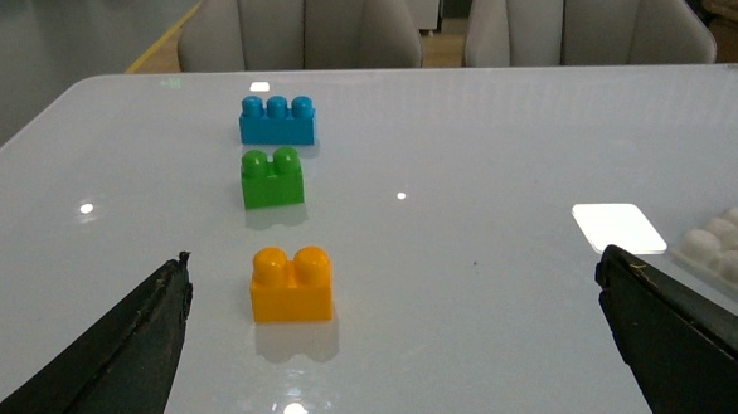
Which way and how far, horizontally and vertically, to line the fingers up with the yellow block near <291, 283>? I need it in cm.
Left: 4.2 centimetres; down: 21.3 centimetres
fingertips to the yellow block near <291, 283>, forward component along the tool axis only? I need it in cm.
20.1 centimetres
